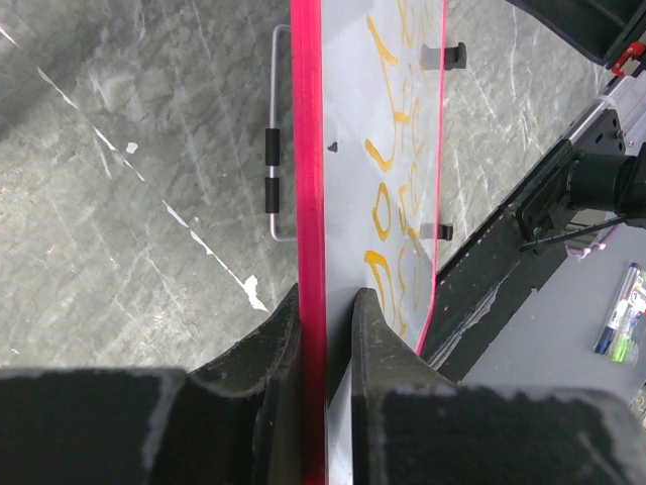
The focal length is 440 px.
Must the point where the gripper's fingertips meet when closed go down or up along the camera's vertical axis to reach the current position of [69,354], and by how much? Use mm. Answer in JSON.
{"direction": "down", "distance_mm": 53}

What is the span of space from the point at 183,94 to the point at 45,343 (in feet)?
0.589

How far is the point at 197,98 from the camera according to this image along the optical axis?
295mm

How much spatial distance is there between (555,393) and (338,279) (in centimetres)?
8.5

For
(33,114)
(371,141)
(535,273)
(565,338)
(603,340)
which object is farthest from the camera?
(603,340)

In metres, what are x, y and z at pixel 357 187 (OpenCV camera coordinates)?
(0.011, -0.017, 0.131)

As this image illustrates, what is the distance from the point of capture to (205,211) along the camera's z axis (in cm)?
31.2

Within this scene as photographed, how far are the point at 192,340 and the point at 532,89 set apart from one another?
0.409m

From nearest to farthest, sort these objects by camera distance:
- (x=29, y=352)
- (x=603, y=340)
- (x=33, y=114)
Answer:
(x=33, y=114)
(x=29, y=352)
(x=603, y=340)

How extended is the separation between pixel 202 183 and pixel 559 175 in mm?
388

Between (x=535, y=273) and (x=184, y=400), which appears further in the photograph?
(x=535, y=273)

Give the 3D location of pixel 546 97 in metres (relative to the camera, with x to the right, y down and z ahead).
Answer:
(0.243, -0.158, 0.456)

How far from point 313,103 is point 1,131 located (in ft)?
0.777

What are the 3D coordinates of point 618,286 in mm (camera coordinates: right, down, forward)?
(426, 63, 595)

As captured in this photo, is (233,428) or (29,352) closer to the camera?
(233,428)

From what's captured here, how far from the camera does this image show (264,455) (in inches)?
2.52

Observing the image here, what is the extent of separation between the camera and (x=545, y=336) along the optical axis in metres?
0.532

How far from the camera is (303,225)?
0.102m

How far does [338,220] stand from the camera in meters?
0.117

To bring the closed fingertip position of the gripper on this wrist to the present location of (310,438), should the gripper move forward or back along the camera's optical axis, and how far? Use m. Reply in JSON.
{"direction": "back", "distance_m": 0.042}

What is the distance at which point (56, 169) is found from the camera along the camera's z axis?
0.878 feet

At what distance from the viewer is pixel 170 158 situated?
0.968ft

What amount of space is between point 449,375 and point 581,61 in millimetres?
383

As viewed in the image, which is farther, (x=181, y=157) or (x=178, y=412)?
(x=181, y=157)

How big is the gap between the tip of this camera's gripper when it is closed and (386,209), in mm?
41

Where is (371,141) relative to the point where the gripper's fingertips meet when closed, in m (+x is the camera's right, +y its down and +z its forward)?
(0.012, -0.052, -0.004)

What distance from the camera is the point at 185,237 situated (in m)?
0.309
